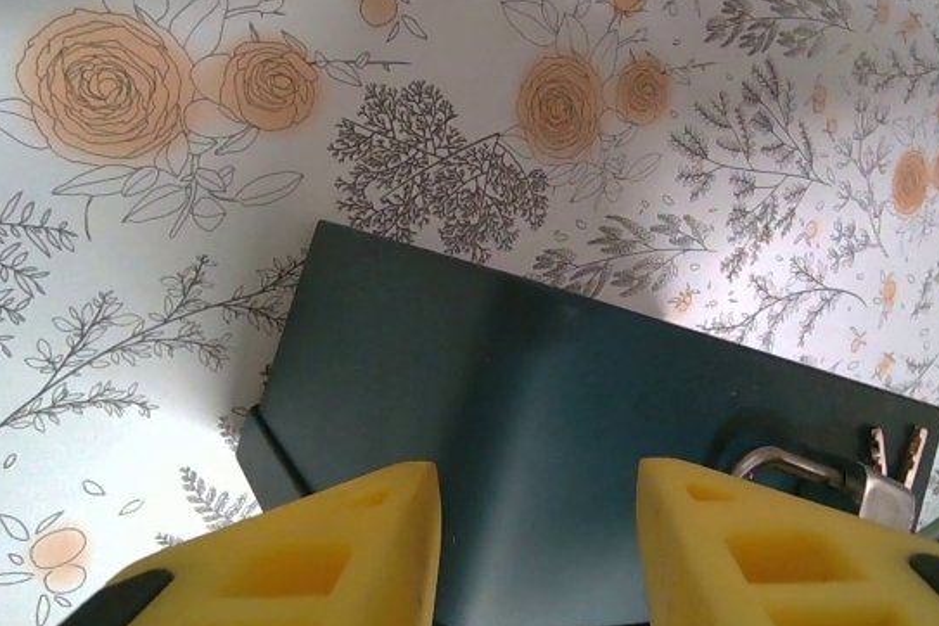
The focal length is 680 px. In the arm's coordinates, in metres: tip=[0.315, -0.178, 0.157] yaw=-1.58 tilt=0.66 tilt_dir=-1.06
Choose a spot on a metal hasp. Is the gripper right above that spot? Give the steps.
Metal hasp: pixel (887, 502)
Where the gripper would land: (438, 416)
Gap right in the picture ~ 0.097 m
Gap up in the picture ~ -0.035 m
Picture right, in the arm's axes = (cos(yaw), sin(yaw)) = (cos(-1.58), sin(-1.58)) = (-0.009, -1.000)
Picture up, in the arm's axes = (-sin(yaw), cos(yaw)) = (1.000, -0.009)
Move = gap right * picture right + gap up * picture up = 0.097 * (-0.009, -1.000) + (-0.035) * (1.000, -0.009) = (-0.036, -0.097) m
New position = tip + move = (0.315, -0.178) + (-0.036, -0.097) = (0.279, -0.275) m
Length of the move = sqrt((-0.036)**2 + (-0.097)**2) = 0.103 m
Lined up (within 0.02 m)? 0.103 >= 0.02, so no
